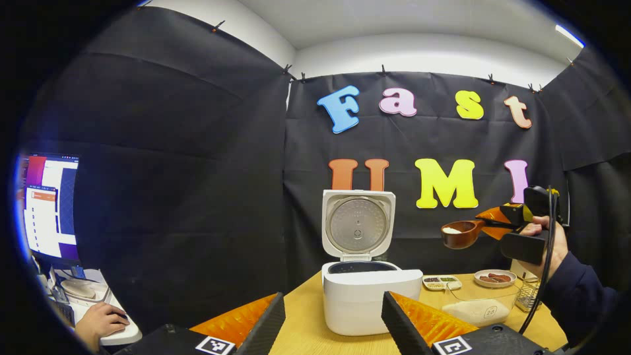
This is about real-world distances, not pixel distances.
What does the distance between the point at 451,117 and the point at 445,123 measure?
0.062m

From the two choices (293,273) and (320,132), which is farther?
(320,132)

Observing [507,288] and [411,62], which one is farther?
[411,62]

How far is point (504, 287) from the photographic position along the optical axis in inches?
17.03

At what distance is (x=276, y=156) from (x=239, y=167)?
272 mm

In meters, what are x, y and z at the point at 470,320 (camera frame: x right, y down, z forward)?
(0.349, 0.364, 0.270)

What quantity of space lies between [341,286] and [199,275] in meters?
0.663

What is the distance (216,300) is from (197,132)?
0.806 meters

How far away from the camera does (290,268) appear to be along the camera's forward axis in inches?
42.72

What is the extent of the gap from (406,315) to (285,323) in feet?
1.510

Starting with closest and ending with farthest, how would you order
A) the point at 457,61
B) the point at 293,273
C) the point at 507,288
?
the point at 507,288 < the point at 293,273 < the point at 457,61

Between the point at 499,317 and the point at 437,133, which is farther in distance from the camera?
the point at 437,133

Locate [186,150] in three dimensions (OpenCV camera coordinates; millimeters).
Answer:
(-511, -135, 715)

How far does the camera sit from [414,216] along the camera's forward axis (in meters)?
0.942

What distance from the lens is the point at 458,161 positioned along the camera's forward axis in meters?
0.931

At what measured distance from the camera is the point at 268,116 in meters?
1.138

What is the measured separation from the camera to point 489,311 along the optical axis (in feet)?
0.846

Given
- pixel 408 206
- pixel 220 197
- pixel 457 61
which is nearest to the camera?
pixel 220 197

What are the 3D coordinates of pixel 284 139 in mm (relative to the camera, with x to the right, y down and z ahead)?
(-190, -265, 1261)

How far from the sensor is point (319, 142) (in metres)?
1.206

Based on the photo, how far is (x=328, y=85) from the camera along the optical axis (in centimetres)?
128.7

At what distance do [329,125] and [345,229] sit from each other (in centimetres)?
80.7

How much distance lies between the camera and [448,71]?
1077 mm
